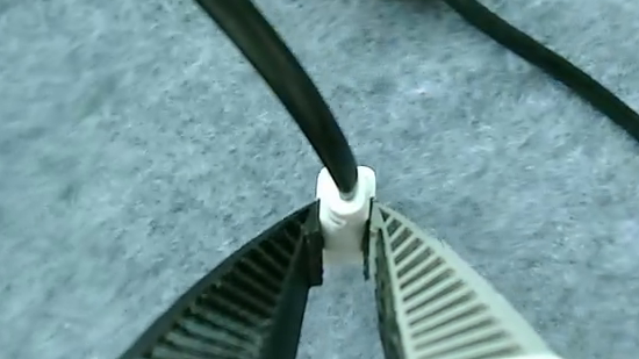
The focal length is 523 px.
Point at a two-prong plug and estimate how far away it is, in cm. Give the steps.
Position in the image: (343, 201)
Edges: (319, 213), (368, 214)
Size in pixels = √((368 − 319)² + (214 − 213)²) = 49 px
True size ≈ 1.2 cm
Depth = focal length × true size ÷ size in pixels = 523 × 1.2 ÷ 49 = 12.8 cm
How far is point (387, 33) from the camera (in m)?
0.134
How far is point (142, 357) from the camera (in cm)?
8.2
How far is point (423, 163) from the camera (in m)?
0.139
